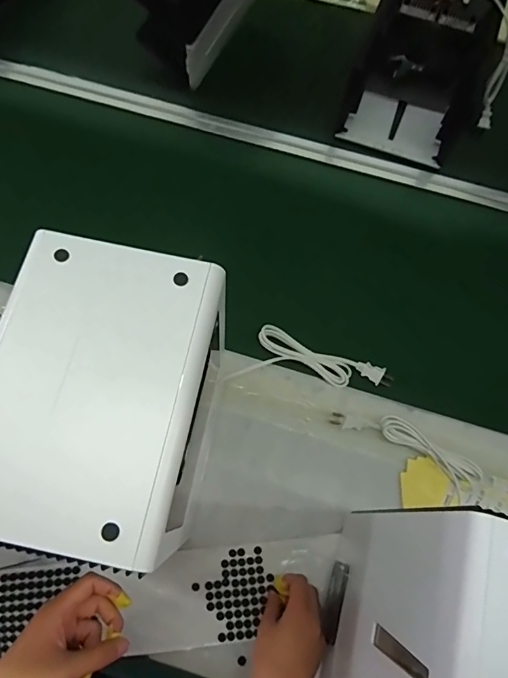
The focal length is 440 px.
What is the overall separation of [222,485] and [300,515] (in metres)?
0.110

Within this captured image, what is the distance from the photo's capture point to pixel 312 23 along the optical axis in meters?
1.234

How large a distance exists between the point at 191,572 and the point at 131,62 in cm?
107.2

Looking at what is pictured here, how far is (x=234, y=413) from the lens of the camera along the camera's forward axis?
2.031ft

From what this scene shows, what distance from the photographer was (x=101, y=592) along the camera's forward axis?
1.257 ft

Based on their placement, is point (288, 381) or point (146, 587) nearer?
point (146, 587)

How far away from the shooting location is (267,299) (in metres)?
0.698

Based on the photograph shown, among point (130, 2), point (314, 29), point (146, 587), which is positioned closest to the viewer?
point (146, 587)

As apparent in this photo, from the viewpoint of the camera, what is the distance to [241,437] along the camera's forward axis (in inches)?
24.08

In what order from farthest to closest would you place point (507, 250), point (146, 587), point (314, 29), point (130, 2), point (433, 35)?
point (314, 29) > point (130, 2) > point (433, 35) > point (507, 250) > point (146, 587)

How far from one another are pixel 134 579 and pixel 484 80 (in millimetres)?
1010

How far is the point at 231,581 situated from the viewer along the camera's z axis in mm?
543

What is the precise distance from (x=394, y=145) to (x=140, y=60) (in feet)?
2.026

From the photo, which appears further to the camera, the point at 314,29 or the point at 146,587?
the point at 314,29

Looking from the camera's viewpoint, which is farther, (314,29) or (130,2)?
(314,29)

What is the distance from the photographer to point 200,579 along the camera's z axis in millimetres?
539

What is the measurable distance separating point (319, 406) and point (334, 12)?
114.7 centimetres

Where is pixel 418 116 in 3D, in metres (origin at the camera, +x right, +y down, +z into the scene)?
(0.315, -0.425, 0.884)

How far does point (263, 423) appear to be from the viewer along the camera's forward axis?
619mm

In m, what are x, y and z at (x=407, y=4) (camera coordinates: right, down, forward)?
(0.281, -0.610, 0.852)

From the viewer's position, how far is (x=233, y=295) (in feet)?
2.272

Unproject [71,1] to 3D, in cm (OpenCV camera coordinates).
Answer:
(-39.3, -72.3, 97.4)

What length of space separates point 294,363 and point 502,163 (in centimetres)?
58.7
